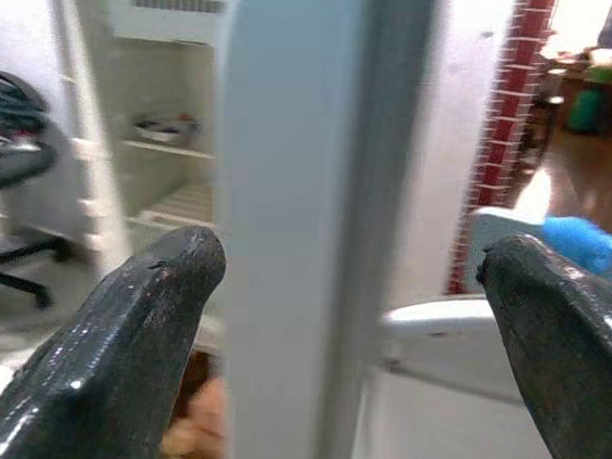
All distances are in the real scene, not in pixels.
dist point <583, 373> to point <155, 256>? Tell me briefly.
Best guess: 74 millimeters.
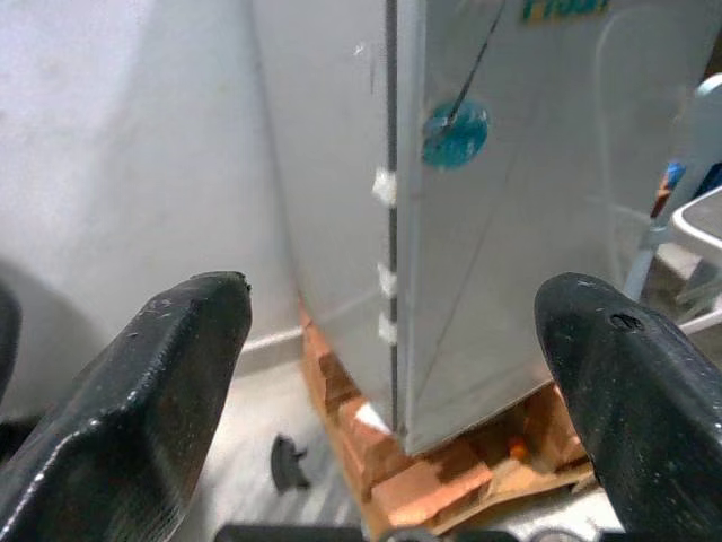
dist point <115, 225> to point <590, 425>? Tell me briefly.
Best guess: 893 millimeters.
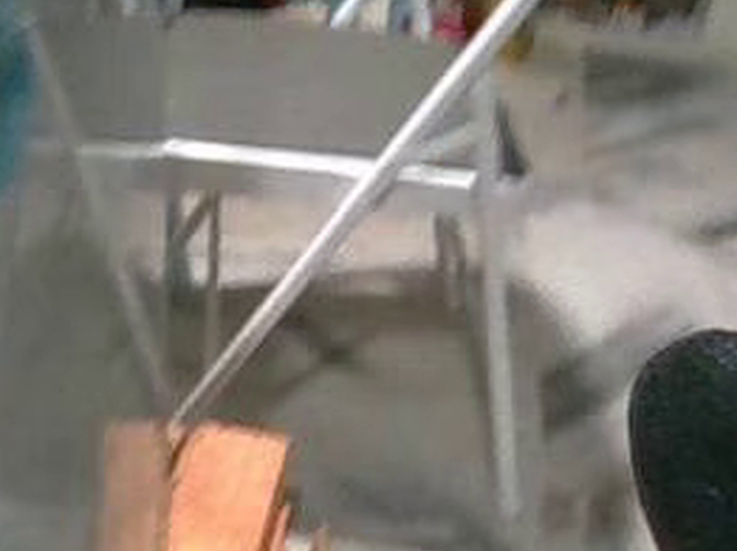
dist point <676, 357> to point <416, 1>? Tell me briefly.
Best guess: 1277 millimeters.
